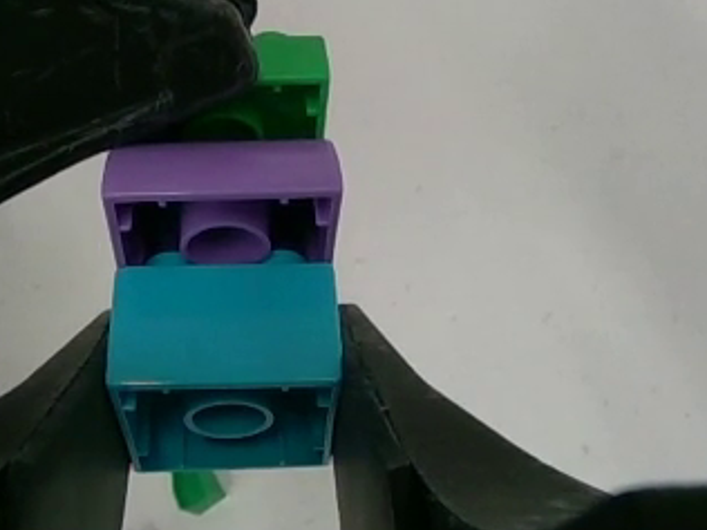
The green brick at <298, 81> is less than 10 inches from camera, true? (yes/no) yes
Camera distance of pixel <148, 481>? 16.7 inches
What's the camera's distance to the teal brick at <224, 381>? 4.8 inches
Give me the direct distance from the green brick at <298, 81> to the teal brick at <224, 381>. 1.7 inches
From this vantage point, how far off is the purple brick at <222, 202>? 5.1 inches
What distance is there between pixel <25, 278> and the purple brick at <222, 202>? 16.2 inches
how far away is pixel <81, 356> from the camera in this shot 4.6 inches
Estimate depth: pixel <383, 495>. 3.2 inches
